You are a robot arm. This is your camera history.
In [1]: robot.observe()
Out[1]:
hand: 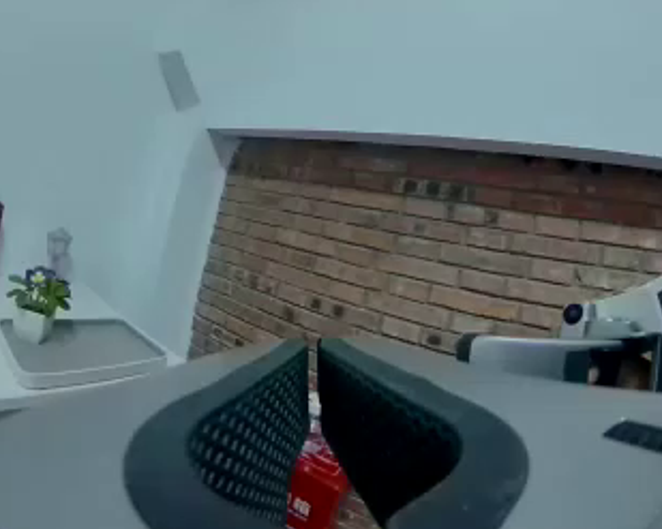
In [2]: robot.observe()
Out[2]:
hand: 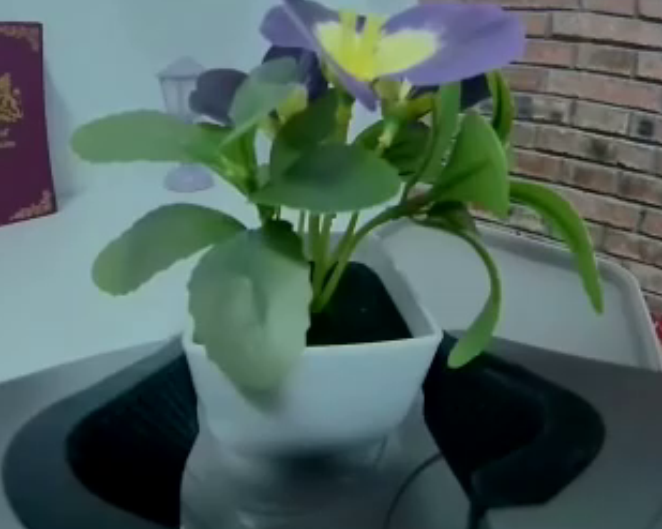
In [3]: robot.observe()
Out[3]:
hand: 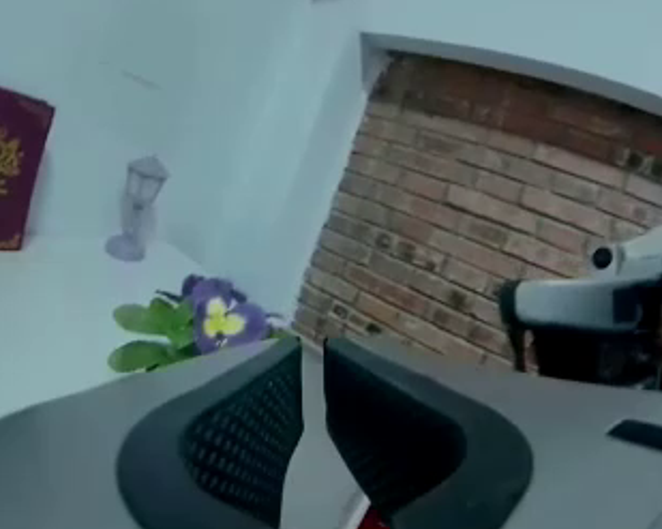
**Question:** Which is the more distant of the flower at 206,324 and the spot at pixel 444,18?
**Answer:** The spot at pixel 444,18 is further away.

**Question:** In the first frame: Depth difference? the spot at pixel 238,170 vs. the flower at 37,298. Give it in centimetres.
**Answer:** Something like 68.5cm.

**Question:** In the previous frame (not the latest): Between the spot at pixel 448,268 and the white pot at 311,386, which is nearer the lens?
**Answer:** The white pot at 311,386 is closer to the camera.

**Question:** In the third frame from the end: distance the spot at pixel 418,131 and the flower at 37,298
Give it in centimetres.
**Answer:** Best guess: 91.1cm.

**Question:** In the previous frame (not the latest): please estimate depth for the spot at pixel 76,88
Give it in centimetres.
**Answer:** Estimated at 30.0cm.

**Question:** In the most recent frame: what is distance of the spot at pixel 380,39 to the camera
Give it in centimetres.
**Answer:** Close to 69.2cm.

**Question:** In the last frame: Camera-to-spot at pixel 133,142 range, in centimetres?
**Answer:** Roughly 49.3cm from the viewpoint.

